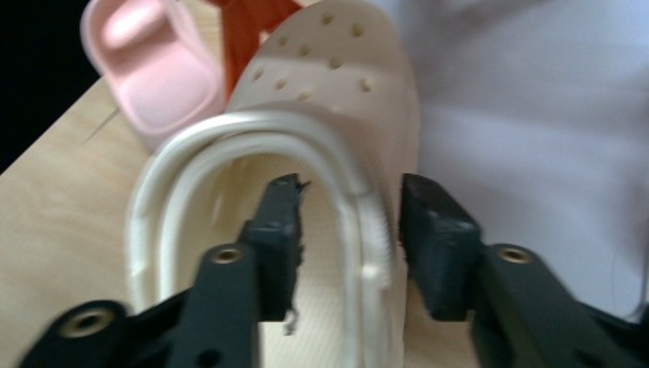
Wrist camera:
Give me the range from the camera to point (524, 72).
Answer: Around 209 mm
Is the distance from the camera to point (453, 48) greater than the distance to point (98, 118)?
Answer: No
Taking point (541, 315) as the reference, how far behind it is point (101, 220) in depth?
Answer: Around 200 mm
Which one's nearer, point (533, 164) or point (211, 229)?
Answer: Point (211, 229)
